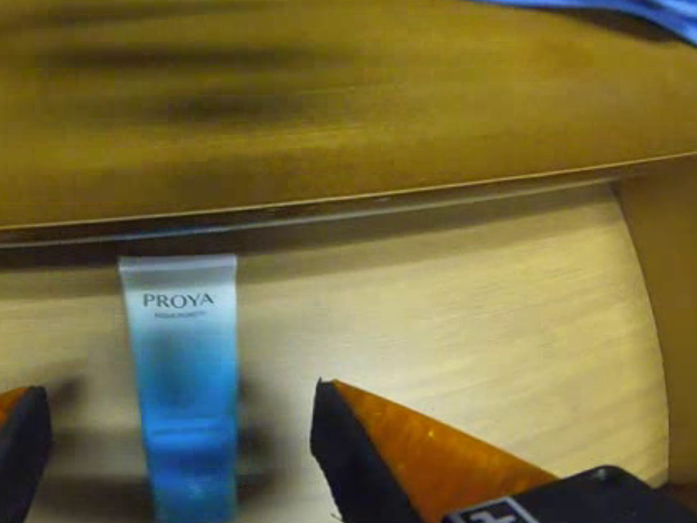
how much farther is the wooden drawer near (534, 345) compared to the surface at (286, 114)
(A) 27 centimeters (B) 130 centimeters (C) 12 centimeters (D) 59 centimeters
C
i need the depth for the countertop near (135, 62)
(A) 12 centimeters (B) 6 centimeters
A
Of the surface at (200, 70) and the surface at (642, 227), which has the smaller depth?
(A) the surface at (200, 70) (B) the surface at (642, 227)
A
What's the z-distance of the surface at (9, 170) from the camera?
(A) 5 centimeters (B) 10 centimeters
B
